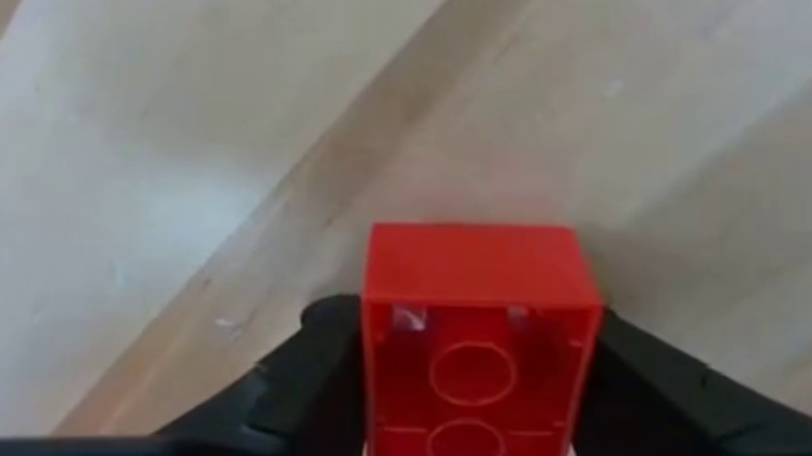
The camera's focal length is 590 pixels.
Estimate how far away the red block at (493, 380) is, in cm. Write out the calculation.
True span ≈ 3.2 cm
Edge pixels: (365, 380), (582, 380)
Span in pixels = 582 - 365 = 217 px
Distance from the camera = focal length · true span / span in pixels = 590 · 3.2 / 217 = 8.7 cm
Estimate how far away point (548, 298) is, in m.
0.079
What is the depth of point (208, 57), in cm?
8.4
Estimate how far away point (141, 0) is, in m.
0.080
